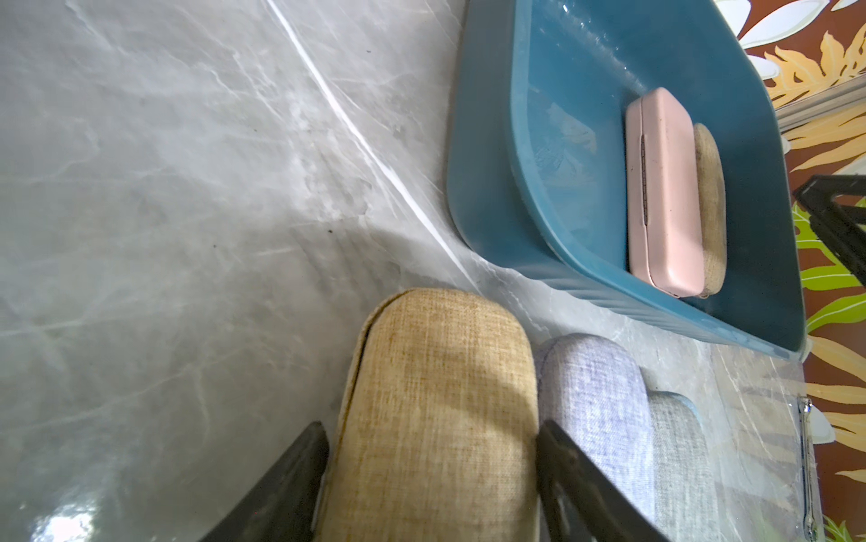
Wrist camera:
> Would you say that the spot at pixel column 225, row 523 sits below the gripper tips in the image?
Yes.
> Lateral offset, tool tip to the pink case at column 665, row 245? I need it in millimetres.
Right 180 mm.
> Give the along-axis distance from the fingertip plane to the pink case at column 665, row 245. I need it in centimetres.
15.2 cm.
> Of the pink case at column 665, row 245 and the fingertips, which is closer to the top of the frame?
The pink case at column 665, row 245.
